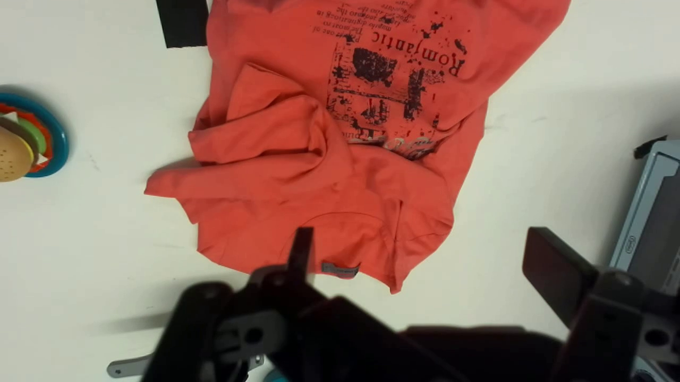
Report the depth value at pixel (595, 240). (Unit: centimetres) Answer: 57.6
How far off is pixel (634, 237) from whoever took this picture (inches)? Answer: 20.5
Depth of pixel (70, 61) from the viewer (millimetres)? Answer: 409
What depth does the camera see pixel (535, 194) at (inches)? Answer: 21.0
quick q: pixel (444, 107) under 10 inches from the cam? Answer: No.
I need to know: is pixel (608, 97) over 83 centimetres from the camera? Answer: No.
